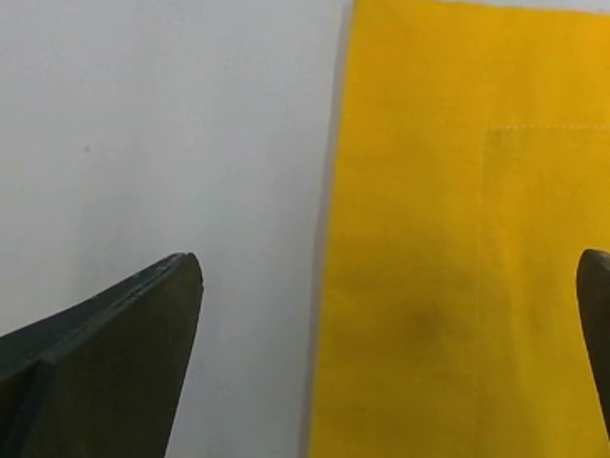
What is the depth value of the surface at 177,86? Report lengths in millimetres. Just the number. 209
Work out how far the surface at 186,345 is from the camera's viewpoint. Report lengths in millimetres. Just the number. 147
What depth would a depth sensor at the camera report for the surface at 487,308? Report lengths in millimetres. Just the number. 177
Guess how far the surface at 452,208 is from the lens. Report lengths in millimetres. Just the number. 187
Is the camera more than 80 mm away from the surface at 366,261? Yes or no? yes
